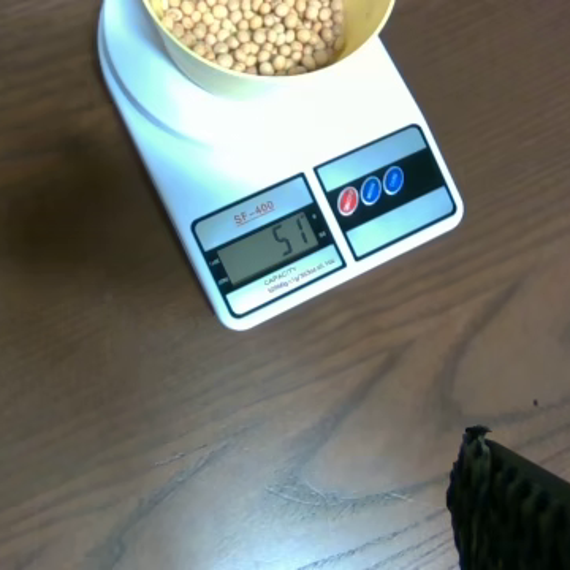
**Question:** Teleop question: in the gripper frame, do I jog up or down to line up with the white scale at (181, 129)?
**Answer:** Up.

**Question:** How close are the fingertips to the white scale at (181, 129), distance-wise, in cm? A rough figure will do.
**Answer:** ~20 centimeters.

